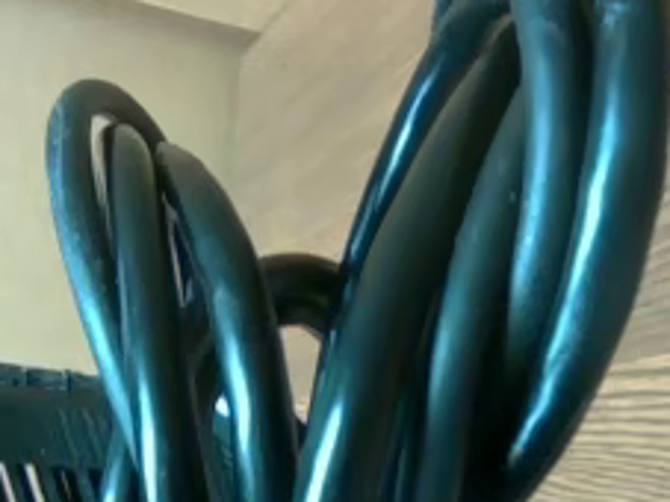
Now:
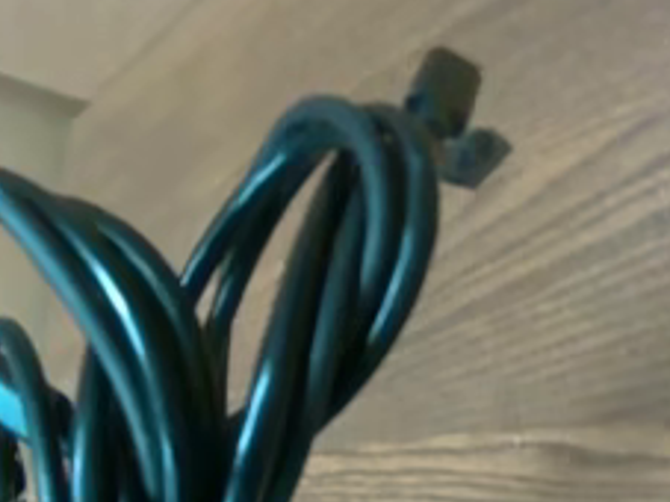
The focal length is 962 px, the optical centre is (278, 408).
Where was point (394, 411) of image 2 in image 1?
hidden
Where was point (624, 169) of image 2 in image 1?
out of view
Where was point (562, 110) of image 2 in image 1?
out of view
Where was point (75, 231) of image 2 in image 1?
moved
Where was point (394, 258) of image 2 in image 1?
moved
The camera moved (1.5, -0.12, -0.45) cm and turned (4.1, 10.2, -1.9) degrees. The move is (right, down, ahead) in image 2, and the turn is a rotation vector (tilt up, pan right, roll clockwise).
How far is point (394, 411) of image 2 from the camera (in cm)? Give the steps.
Same point in image 1: hidden, so can't triangulate
Depth by eye ≈ 48.1 cm
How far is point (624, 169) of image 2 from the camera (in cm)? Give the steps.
Same point in image 1: out of view, so can't triangulate
Depth by eye ≈ 37.7 cm
